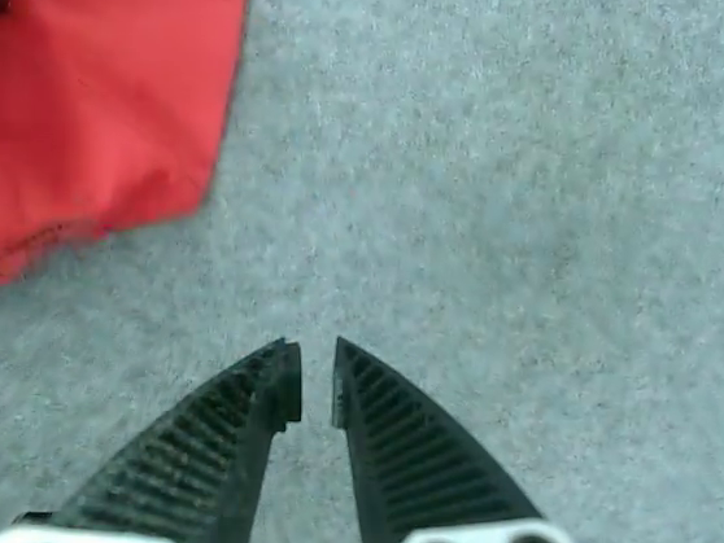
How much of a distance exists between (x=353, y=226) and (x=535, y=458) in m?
0.151

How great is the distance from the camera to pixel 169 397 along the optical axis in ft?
0.846

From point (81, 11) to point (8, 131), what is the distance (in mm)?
58

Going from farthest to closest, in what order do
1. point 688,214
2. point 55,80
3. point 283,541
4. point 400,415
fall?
point 688,214, point 283,541, point 55,80, point 400,415

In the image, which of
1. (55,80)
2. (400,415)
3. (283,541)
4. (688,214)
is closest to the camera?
(400,415)

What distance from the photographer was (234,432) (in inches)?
3.96

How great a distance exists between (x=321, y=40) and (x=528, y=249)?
0.141 m

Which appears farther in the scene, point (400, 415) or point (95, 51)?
point (95, 51)

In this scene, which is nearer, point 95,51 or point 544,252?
point 95,51

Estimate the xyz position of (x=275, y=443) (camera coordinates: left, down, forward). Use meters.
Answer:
(0.040, 0.079, 0.269)

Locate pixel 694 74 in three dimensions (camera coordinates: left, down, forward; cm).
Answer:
(-17.3, -10.3, 31.9)

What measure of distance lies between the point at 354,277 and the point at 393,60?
0.103 metres

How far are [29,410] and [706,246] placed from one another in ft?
1.118

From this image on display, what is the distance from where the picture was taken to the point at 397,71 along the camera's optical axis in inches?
10.93

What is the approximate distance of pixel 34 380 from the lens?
0.244 meters

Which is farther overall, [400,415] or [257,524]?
[257,524]

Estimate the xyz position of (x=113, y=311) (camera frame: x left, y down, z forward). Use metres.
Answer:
(0.107, 0.017, 0.250)

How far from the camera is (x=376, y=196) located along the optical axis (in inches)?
10.94

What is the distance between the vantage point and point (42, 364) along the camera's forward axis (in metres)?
0.244

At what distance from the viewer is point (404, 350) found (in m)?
0.285

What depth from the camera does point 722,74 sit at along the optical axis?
1.058ft

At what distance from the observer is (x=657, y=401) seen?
0.321m

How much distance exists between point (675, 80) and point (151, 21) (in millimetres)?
260
